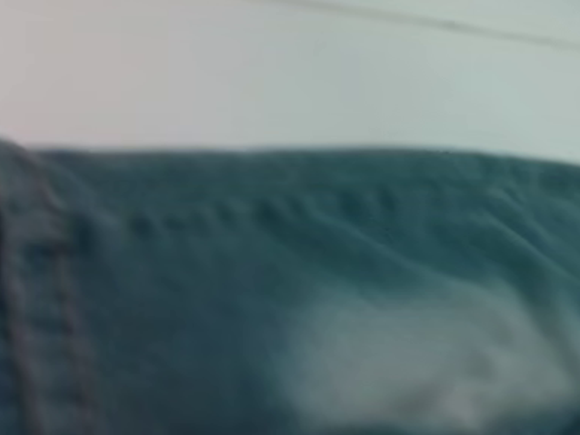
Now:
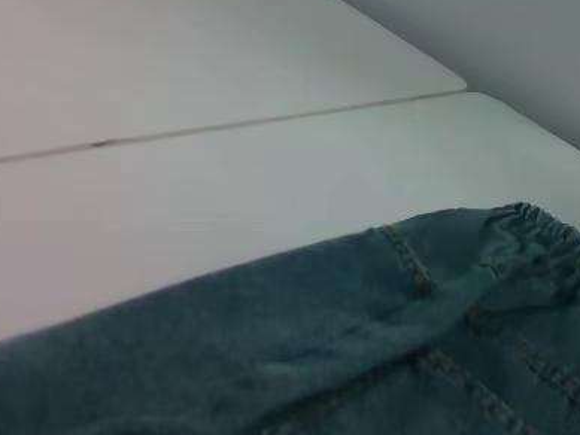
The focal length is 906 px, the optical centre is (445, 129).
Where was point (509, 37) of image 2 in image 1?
out of view
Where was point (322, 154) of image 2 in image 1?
out of view
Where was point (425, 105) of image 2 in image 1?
out of view
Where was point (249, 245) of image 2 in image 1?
[554, 137]
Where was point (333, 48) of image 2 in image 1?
out of view
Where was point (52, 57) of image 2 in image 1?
out of view
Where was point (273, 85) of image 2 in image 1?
out of view
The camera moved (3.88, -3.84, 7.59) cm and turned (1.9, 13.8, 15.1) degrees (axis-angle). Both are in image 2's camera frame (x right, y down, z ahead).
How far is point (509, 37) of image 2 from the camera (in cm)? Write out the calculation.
Same point in image 1: out of view, so can't triangulate
Depth by eye ≈ 94.0 cm
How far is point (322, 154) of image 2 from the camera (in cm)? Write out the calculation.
Same point in image 1: out of view, so can't triangulate
Depth by eye ≈ 62.4 cm
